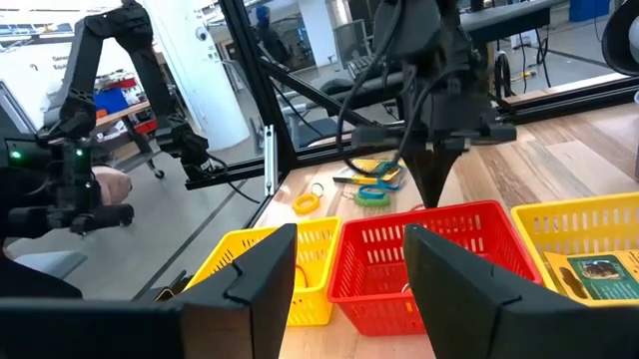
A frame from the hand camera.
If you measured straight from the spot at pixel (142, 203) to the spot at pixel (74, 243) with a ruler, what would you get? roughly 71 centimeters
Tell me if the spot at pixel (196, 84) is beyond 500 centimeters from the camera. nope
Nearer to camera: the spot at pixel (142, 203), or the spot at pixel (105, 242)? the spot at pixel (105, 242)
